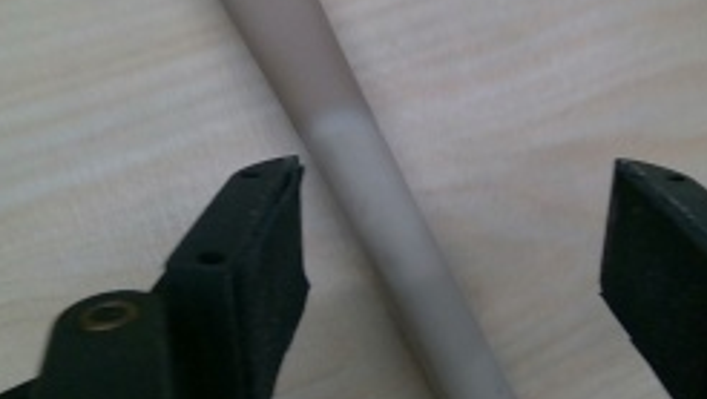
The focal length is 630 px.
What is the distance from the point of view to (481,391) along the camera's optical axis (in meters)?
0.118

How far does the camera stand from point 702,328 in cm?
7.7

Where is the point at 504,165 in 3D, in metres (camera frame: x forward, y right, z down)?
(0.143, 0.035, -0.008)

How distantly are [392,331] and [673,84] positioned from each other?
0.089 metres

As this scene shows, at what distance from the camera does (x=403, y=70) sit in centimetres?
15.1

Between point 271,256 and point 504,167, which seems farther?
point 504,167

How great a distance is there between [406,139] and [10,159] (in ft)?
0.305

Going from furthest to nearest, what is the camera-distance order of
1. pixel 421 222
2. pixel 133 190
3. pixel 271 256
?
1. pixel 133 190
2. pixel 421 222
3. pixel 271 256

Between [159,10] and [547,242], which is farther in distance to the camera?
[159,10]

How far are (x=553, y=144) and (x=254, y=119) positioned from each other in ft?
0.232

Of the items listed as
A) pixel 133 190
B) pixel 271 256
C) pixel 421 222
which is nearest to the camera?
pixel 271 256

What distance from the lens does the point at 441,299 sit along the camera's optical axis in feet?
0.399

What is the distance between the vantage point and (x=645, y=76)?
145 mm

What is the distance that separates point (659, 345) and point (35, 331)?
12.7cm

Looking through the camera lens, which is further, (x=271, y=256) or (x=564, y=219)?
(x=564, y=219)

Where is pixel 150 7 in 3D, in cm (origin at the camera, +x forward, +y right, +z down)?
(16.1, -5.0, -4.8)

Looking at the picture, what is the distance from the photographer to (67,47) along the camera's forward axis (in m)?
0.160

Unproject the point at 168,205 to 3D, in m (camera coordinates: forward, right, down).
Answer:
(0.148, -0.042, 0.001)

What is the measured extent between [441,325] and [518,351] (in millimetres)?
24

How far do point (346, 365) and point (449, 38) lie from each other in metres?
0.081

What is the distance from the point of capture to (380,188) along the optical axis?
0.415 ft

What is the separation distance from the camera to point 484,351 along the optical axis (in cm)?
12.0

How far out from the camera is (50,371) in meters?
0.064
